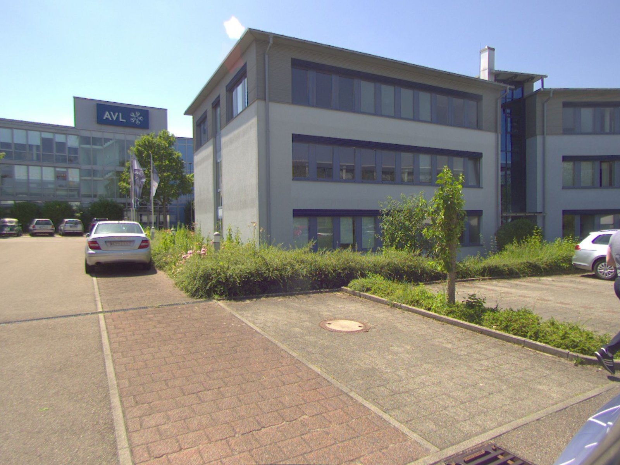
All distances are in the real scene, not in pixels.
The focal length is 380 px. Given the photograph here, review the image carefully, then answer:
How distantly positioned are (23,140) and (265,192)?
121 ft

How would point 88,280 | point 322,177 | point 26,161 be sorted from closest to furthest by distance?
point 88,280
point 322,177
point 26,161

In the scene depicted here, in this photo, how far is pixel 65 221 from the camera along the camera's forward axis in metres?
33.2

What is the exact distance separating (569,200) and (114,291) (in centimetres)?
2592

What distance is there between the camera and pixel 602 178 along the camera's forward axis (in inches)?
963

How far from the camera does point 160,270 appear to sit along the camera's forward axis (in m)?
10.9

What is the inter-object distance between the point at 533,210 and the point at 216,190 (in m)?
18.8

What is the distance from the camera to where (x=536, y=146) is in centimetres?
2428

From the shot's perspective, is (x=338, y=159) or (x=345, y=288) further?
(x=338, y=159)

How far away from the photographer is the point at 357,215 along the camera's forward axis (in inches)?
732

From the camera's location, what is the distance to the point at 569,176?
80.4ft

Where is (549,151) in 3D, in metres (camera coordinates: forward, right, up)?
(23.95, 14.50, 4.75)

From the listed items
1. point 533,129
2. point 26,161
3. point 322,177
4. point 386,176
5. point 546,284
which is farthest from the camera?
point 26,161

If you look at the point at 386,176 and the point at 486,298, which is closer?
the point at 486,298

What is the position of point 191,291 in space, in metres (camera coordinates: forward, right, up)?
(7.45, -2.33, -1.12)

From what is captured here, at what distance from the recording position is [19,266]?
11.8 m

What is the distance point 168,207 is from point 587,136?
137 ft

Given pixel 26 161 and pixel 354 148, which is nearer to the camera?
pixel 354 148

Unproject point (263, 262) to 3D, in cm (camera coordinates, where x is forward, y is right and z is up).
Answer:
(800, -98, -61)

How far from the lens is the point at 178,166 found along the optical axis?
39.9 m

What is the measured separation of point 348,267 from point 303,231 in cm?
856

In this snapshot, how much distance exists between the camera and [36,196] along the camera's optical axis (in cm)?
3945

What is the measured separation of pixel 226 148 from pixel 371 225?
849cm
